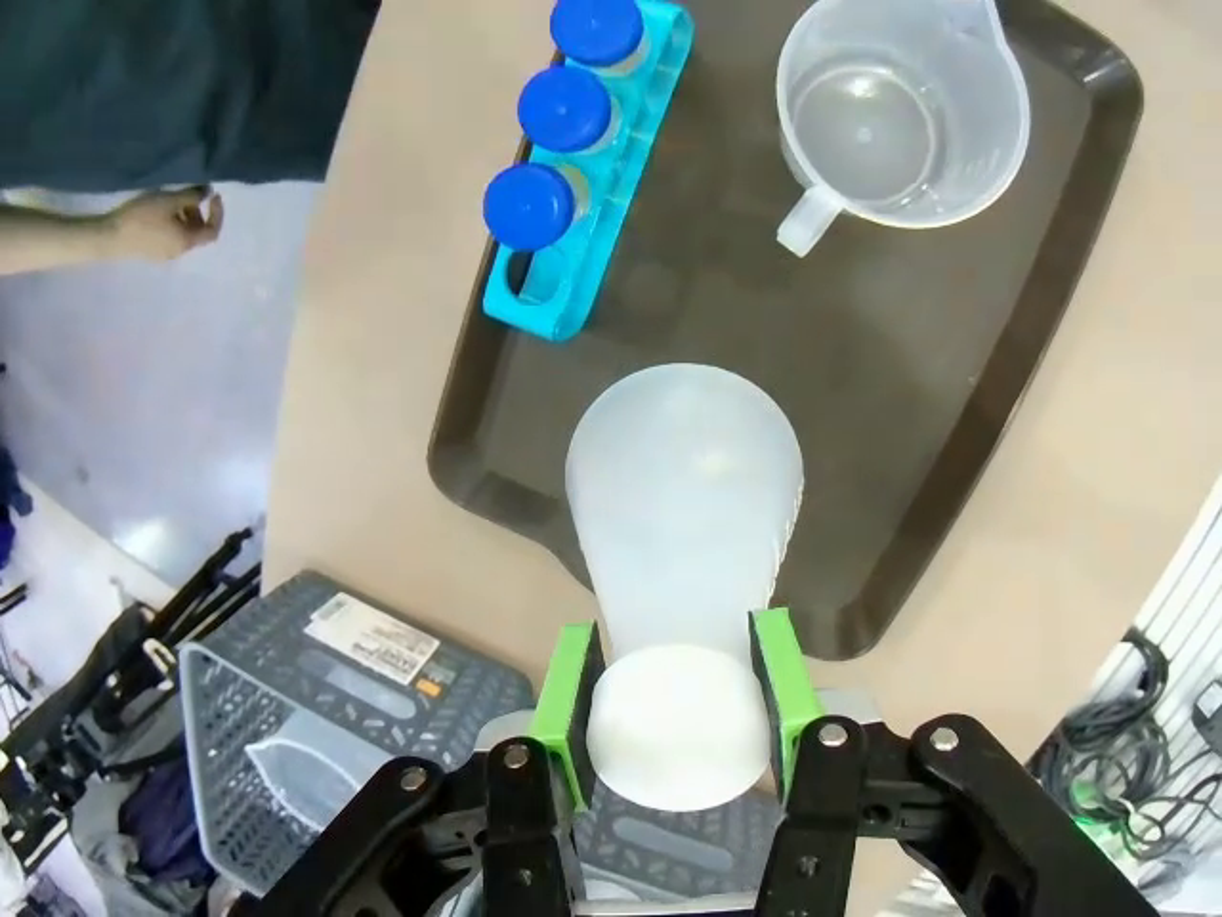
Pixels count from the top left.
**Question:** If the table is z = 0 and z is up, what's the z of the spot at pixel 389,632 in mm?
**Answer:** ~27 mm

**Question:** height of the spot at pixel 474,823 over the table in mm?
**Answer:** ~305 mm

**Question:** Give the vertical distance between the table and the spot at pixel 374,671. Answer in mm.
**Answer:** ~68 mm

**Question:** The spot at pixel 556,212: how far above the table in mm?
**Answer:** ~117 mm

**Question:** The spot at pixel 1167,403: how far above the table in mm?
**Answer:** ~0 mm

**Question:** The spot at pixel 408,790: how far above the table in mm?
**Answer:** ~307 mm

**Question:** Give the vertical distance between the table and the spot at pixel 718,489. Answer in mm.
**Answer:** ~191 mm

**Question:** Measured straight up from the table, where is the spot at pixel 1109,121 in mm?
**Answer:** ~19 mm

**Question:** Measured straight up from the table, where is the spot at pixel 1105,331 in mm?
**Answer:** ~0 mm

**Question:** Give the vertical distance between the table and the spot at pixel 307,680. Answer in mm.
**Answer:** ~105 mm

